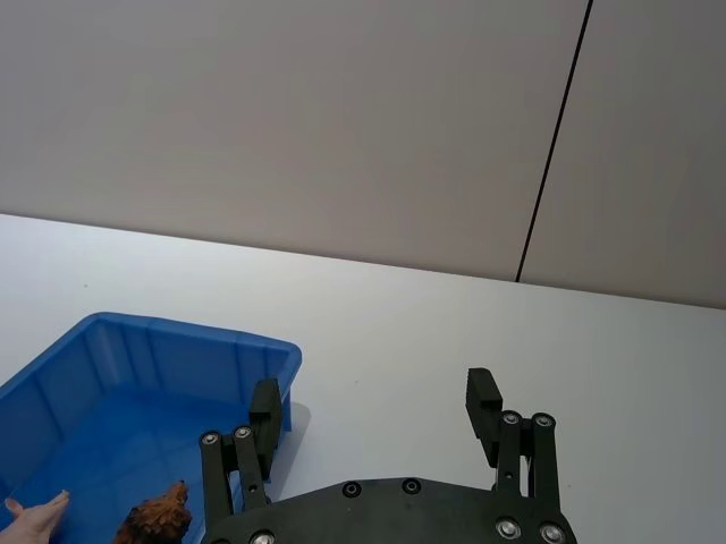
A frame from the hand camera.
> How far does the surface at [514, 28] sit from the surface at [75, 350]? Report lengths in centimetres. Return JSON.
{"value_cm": 48.9}
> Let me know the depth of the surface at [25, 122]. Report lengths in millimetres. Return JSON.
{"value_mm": 588}
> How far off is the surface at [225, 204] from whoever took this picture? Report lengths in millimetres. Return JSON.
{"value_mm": 601}
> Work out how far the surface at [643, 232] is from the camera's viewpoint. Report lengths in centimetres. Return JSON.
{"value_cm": 51.8}
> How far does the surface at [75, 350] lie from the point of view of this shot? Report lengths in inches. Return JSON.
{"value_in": 13.3}
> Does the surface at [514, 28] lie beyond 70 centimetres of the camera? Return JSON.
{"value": false}
